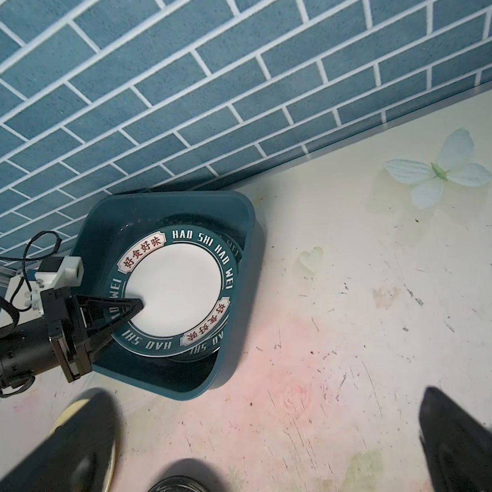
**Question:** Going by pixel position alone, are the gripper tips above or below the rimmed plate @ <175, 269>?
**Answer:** below

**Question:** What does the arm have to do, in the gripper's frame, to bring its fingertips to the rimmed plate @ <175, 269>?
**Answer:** 12.1 cm left, then 16.5 cm down, then 30.9 cm forward

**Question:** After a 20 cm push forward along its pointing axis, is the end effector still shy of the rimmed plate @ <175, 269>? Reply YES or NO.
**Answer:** YES

